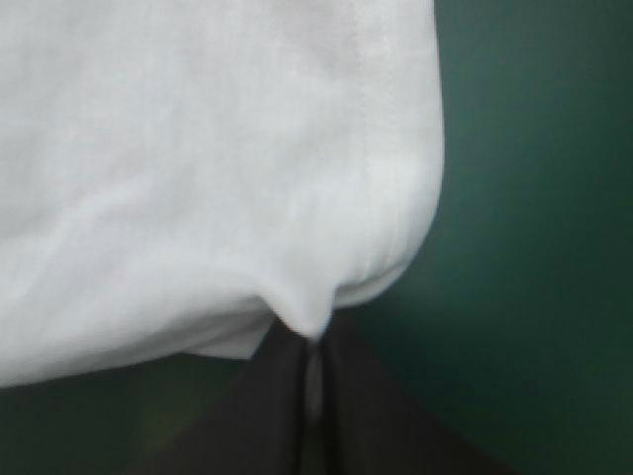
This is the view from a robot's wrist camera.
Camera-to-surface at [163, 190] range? The surface at [163, 190] sits about 11.3 cm away.
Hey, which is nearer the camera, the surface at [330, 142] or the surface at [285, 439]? I'd say the surface at [285, 439].
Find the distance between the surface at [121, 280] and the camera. About 11.0 cm.
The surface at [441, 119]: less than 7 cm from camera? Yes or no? no
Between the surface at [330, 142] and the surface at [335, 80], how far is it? Roughly 1.5 cm in a straight line.
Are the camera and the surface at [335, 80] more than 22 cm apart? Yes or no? no
